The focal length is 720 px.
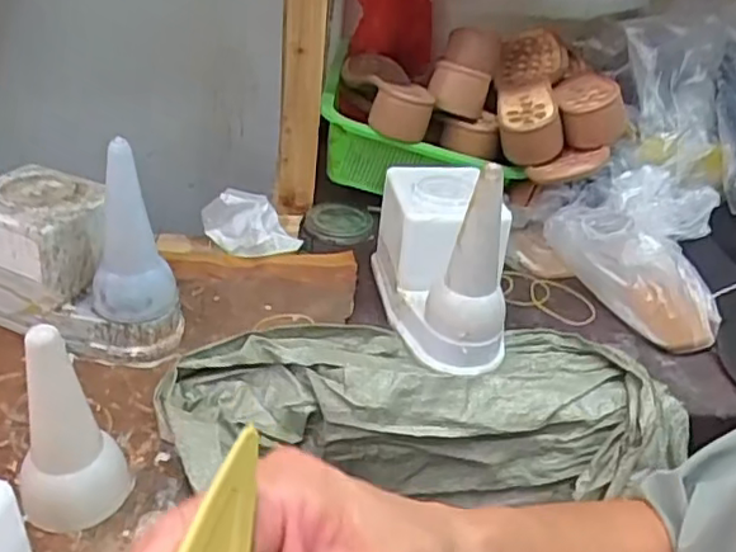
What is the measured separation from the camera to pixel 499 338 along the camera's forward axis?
24.54 inches

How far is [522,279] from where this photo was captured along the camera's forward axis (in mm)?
767

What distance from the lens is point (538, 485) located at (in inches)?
24.41

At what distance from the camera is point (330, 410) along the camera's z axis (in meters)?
0.59

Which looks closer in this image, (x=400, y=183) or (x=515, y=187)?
(x=400, y=183)

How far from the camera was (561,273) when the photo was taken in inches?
30.28

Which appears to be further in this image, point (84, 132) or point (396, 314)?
point (84, 132)

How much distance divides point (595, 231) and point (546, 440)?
0.20 m

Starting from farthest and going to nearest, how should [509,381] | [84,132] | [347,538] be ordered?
1. [84,132]
2. [509,381]
3. [347,538]

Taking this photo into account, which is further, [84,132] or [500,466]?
[84,132]

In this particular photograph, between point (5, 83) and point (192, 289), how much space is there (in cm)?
66.8

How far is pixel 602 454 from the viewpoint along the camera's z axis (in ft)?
2.01

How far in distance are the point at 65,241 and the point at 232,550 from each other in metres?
0.45

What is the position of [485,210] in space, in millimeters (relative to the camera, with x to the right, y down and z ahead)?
(92, -52, 568)

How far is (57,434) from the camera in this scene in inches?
17.48

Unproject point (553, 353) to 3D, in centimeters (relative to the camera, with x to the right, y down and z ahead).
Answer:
(16.8, 7.0, 65.9)

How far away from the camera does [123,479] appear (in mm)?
487

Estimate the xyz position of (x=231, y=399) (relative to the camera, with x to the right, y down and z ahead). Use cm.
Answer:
(-11.0, 9.9, 57.4)

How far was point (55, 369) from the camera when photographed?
1.392 ft

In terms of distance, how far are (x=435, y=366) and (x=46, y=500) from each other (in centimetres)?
32.6

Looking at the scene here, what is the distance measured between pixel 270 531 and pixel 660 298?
1.757 feet

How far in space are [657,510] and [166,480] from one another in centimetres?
31.9

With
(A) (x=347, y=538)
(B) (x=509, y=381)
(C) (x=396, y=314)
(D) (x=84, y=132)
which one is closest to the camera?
(A) (x=347, y=538)
